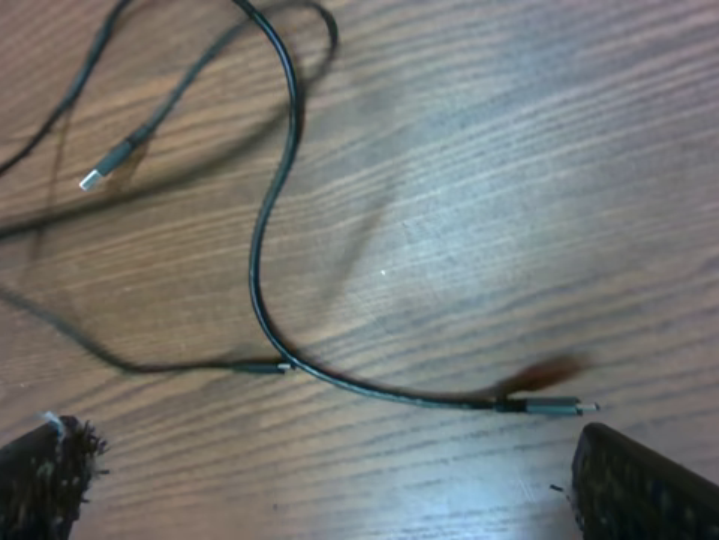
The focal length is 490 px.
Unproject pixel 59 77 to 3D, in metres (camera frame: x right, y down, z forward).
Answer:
(-0.189, -0.121, 0.295)

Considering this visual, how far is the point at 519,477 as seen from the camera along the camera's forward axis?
0.23m

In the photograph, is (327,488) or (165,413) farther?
(165,413)

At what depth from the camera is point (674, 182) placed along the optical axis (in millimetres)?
212

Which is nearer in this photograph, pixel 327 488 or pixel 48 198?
pixel 327 488

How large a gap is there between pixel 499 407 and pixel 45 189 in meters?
0.30

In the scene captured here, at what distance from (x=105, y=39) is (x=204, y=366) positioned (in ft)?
0.67

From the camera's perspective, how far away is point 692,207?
211 mm

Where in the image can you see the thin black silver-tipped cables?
(258, 242)

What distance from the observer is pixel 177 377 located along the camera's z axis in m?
0.28

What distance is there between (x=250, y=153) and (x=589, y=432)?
22.0 centimetres

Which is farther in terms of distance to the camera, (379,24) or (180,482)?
(180,482)

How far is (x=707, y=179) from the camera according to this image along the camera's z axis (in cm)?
20.9

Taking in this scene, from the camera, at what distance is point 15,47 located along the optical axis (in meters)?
0.30

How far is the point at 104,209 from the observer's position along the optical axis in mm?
291

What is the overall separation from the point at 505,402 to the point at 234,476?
0.16m

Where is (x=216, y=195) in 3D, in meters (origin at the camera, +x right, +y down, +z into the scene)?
(-0.081, -0.042, 0.270)

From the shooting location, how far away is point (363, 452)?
25.5 centimetres
